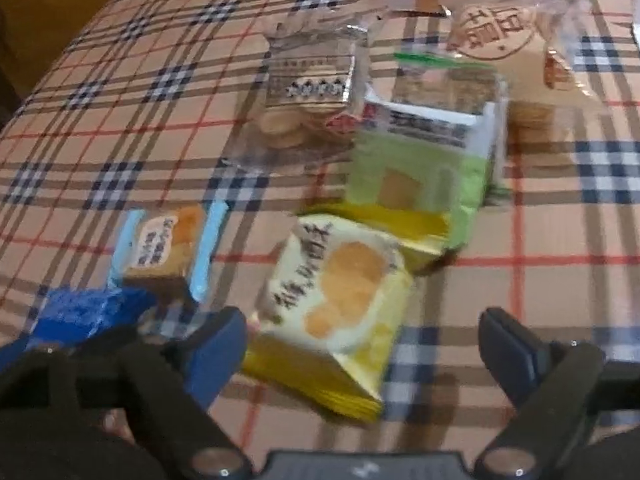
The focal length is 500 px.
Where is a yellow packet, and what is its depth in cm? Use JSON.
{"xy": [325, 329], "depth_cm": 17.5}
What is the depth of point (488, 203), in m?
0.219
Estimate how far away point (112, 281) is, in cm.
22.7
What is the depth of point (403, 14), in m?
0.336
